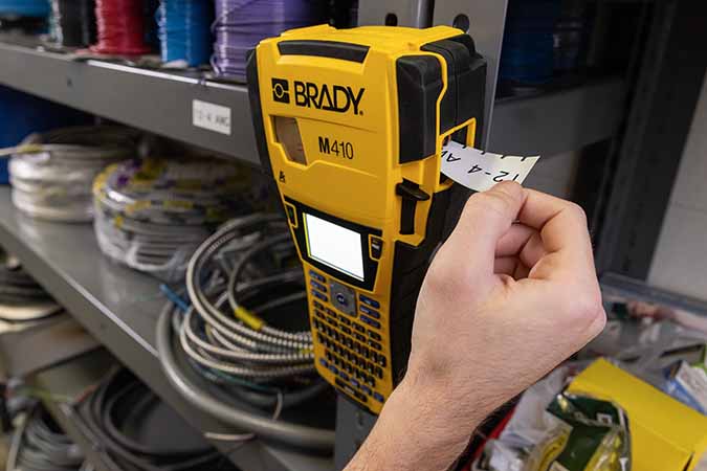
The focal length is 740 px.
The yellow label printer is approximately 4.4 in in width.
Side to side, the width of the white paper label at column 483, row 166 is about 0.9 in.
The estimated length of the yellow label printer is 8.8 in.
